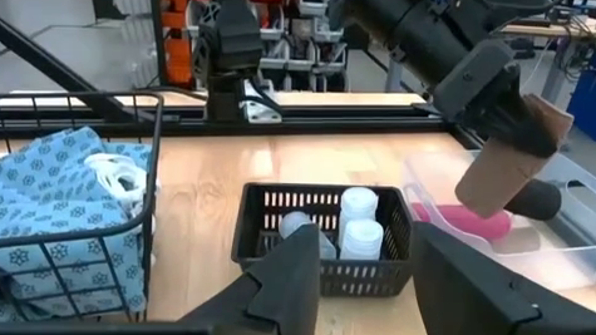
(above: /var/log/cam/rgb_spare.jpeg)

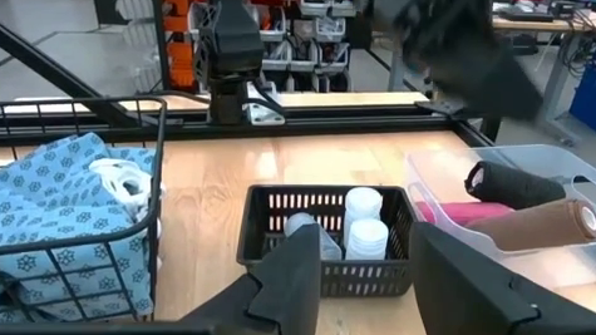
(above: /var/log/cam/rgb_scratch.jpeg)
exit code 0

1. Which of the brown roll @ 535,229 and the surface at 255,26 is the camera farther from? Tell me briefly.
The surface at 255,26, it's more distant.
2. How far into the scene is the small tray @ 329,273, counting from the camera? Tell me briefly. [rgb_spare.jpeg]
Roughly 32.0 cm.
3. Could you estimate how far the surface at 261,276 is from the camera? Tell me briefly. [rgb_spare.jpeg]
Roughly 7.3 cm.
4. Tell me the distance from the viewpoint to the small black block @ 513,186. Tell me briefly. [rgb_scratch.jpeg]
Depth: 40.7 cm.
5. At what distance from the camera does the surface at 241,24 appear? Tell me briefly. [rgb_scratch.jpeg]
Roughly 53.6 cm.
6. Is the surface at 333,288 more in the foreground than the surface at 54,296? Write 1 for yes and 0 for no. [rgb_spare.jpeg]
0
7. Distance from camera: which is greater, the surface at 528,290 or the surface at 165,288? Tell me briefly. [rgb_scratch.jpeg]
Looks like the surface at 165,288.
